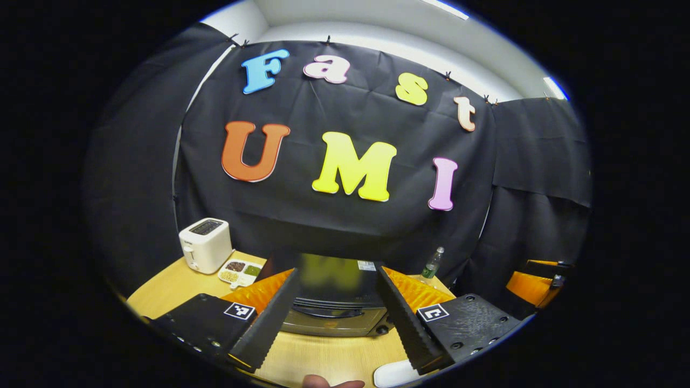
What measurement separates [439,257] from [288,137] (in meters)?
0.835

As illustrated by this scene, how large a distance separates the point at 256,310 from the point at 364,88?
0.932 metres

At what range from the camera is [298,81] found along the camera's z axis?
0.628 meters

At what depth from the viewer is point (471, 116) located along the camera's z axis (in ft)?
2.359

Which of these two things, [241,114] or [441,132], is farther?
[441,132]

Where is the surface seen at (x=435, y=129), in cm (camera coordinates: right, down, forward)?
(46.6, -39.6, 71.8)

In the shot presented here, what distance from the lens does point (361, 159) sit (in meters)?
0.732

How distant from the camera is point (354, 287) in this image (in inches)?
12.62

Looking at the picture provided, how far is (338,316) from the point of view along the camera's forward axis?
0.239 metres

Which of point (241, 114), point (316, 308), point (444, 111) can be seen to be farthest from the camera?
point (444, 111)

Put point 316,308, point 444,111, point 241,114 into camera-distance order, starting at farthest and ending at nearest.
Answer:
point 444,111, point 241,114, point 316,308

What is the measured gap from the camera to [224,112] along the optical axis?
591 mm

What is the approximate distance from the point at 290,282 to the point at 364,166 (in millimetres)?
676

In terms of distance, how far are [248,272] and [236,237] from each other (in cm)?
27.4

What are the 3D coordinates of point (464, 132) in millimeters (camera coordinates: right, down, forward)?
(699, -432, 738)

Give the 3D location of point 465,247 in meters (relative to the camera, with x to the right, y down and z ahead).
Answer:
(0.744, 0.340, 0.817)

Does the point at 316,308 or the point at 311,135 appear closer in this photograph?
the point at 316,308

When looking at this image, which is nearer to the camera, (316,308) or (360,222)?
(316,308)

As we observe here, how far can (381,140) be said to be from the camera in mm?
730

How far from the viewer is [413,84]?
2.222 ft

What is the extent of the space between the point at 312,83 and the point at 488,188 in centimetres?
118.2

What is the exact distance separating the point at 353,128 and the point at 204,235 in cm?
75.6

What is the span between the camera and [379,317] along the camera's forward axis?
270mm
